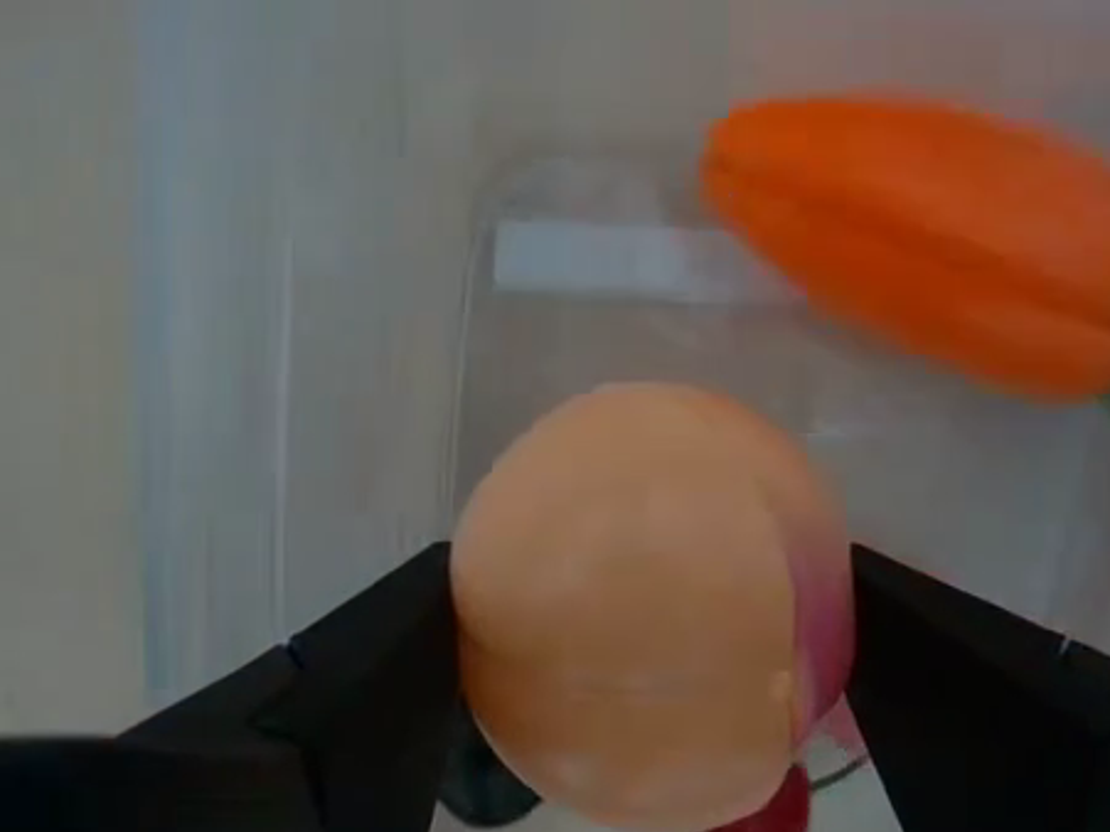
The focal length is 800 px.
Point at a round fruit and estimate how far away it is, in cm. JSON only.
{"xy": [650, 604], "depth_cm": 8.0}
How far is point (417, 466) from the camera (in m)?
0.15
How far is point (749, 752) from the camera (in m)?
0.09
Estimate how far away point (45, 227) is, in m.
0.14
